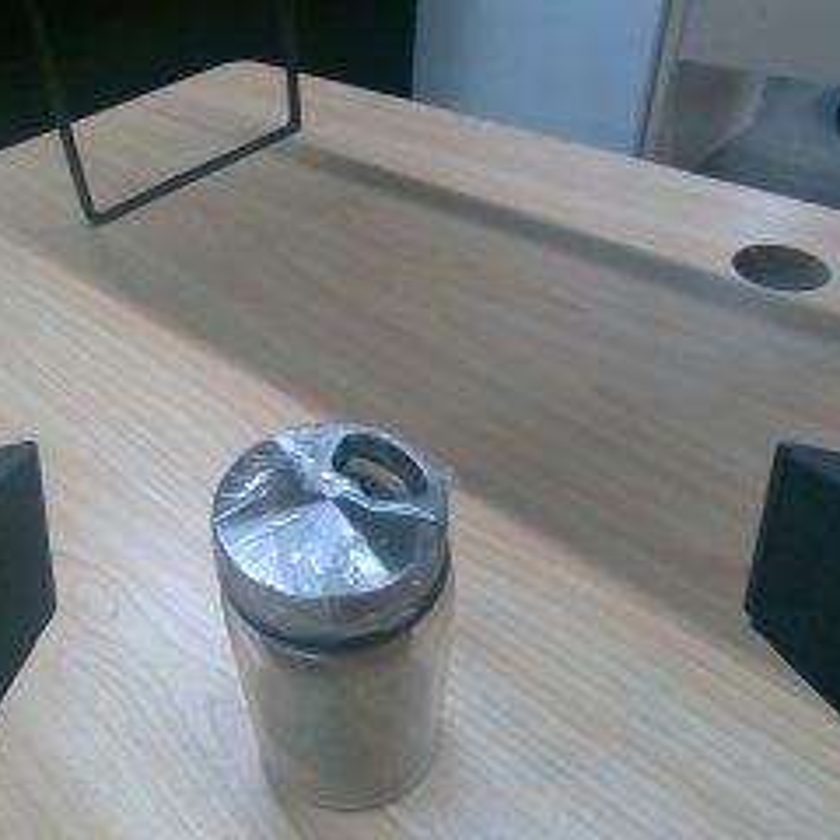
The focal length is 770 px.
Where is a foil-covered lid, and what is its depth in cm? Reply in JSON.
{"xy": [330, 498], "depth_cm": 19.9}
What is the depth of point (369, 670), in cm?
19.7
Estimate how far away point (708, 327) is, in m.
0.43
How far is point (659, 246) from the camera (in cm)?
50.3
